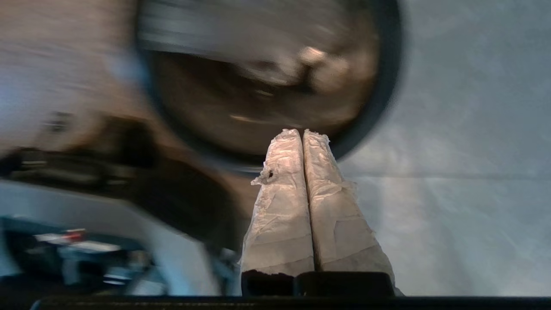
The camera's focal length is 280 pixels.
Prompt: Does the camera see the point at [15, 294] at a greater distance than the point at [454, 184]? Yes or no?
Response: no

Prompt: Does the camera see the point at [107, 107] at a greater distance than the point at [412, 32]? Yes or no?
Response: yes

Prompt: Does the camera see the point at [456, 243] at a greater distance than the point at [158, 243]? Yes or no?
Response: yes

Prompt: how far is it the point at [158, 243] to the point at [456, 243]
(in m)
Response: 0.814 m

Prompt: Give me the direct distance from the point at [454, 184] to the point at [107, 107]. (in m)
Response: 0.833 m

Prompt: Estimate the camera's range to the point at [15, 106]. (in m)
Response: 0.622 m

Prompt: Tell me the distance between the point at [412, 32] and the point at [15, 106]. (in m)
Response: 0.849 m

